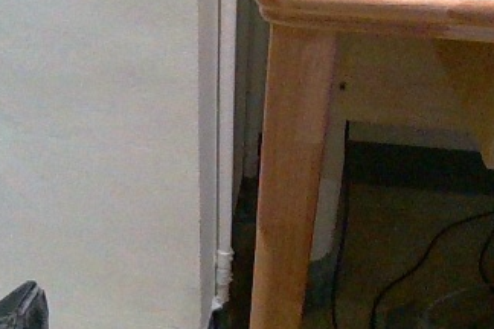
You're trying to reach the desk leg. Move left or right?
Aligning the TCP with the desk leg requires a shift to the right.
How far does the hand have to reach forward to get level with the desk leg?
The remaining forward travel before the fingers are even with the desk leg is 257 mm.
